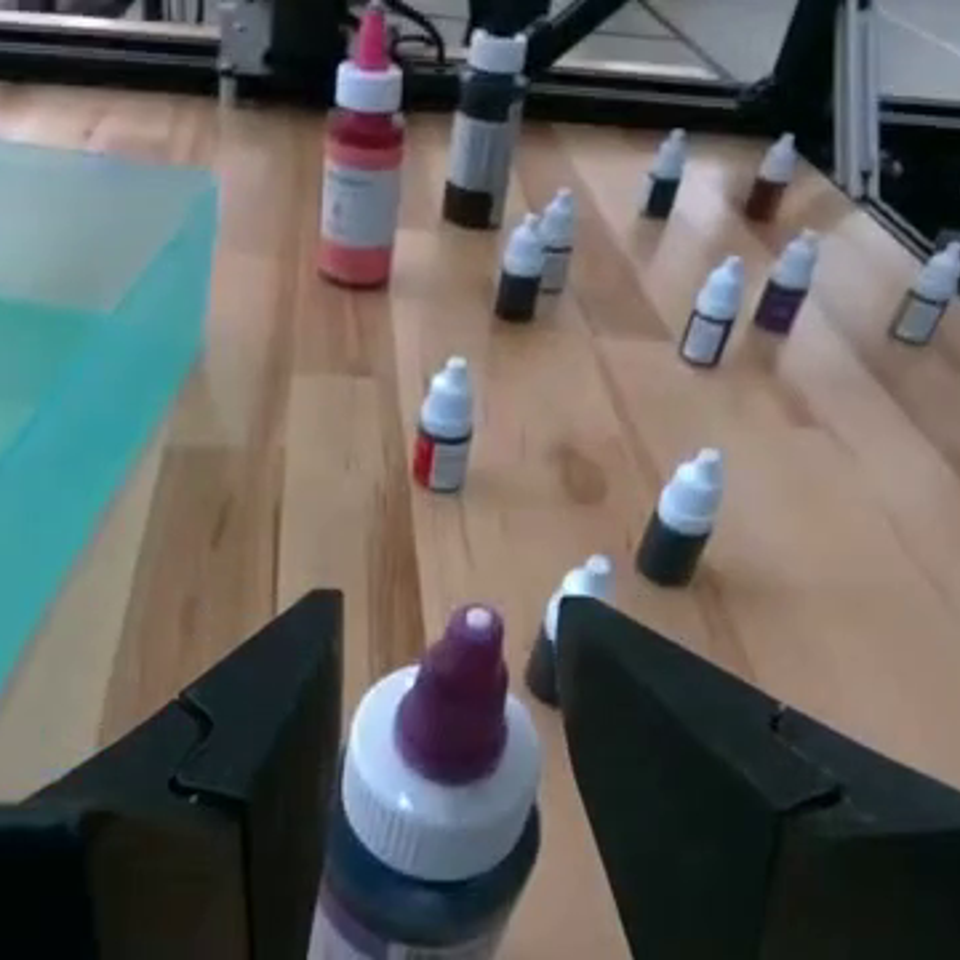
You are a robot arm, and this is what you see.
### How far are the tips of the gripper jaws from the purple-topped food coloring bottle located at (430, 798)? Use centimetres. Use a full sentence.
The gap between the jaw tips and the purple-topped food coloring bottle located at (430, 798) is about 2.1 centimetres.

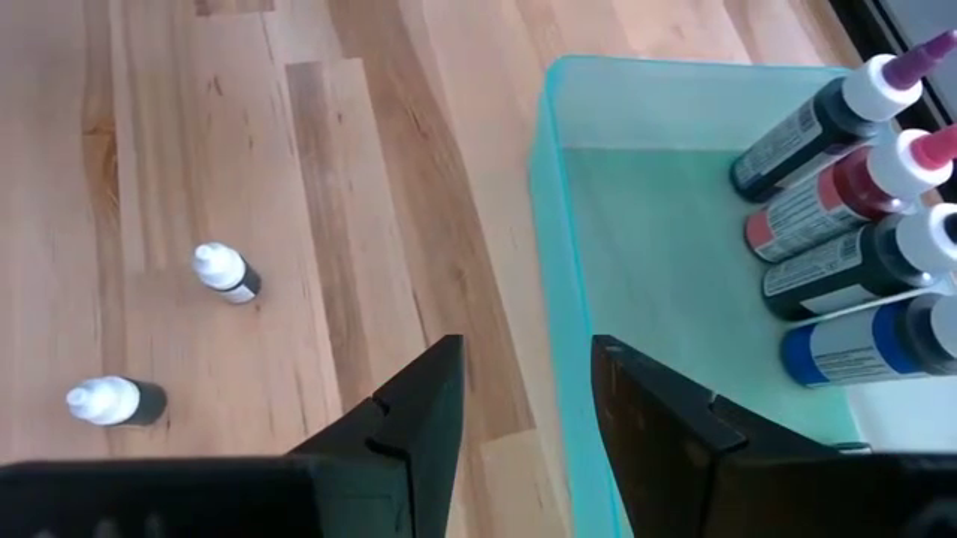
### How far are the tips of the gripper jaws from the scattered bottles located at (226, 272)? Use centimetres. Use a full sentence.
The gap between the jaw tips and the scattered bottles located at (226, 272) is about 15.3 centimetres.

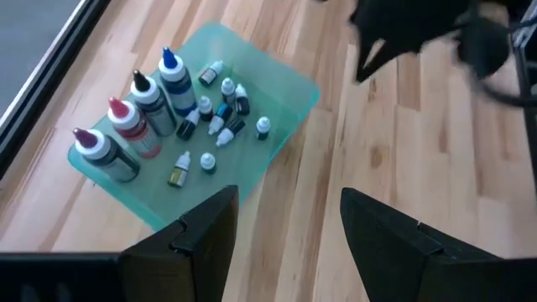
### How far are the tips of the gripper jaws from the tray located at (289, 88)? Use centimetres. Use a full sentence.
The gap between the jaw tips and the tray located at (289, 88) is about 30.9 centimetres.

